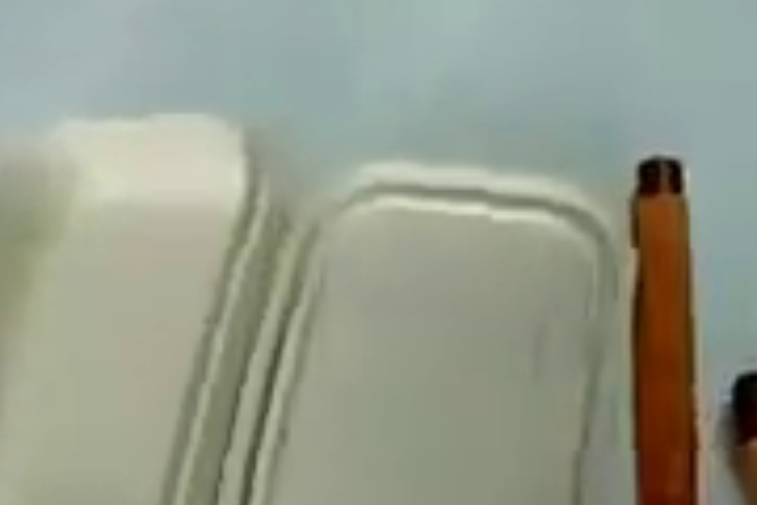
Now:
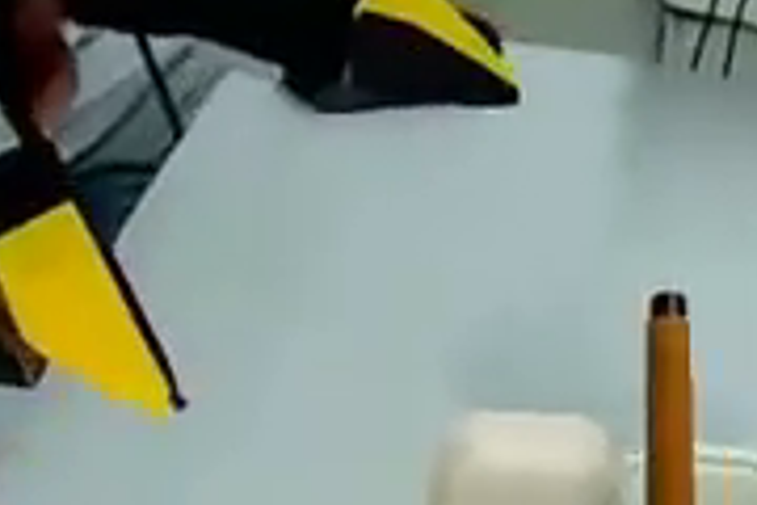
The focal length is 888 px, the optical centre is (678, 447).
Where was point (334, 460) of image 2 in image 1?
out of view
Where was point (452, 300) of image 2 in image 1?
out of view
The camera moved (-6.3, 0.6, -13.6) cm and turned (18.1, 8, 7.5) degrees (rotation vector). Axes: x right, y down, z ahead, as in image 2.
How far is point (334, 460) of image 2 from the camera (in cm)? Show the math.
In image 1: out of view, so can't triangulate
Estimated depth ~ 24.9 cm
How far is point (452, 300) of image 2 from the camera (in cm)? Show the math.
In image 1: out of view, so can't triangulate
Estimated depth ~ 29.1 cm
